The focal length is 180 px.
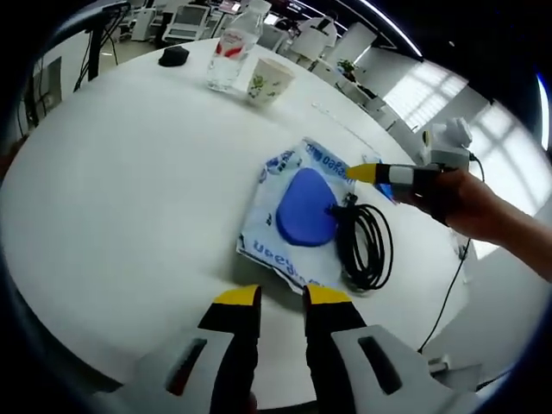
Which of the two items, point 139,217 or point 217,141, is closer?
point 139,217

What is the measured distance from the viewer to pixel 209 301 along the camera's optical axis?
0.112 metres

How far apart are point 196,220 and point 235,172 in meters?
0.070

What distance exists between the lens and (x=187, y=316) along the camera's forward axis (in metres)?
0.098

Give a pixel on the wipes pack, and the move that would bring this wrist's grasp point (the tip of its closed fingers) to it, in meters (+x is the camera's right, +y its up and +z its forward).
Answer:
(266, 216), offset (-0.012, 0.041, 0.040)

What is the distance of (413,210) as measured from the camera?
47.5 centimetres

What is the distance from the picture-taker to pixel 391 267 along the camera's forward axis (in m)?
0.209

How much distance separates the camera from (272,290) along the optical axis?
142mm

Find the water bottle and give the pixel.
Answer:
(233, 47)

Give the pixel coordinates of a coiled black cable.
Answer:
(366, 246)

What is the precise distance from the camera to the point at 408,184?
191 millimetres

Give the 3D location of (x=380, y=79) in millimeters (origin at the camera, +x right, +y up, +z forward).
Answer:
(2863, 3653, 3763)

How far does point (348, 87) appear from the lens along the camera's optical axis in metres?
2.993

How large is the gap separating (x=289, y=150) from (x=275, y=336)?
22.5cm

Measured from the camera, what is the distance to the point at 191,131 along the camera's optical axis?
18.3cm

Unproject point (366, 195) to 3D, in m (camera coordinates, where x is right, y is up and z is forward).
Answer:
(0.158, 0.020, 0.317)

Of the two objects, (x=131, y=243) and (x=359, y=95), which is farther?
(x=359, y=95)

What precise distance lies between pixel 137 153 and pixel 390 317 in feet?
1.226

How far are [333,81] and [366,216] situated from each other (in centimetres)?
332.1

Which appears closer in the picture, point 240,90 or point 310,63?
point 240,90
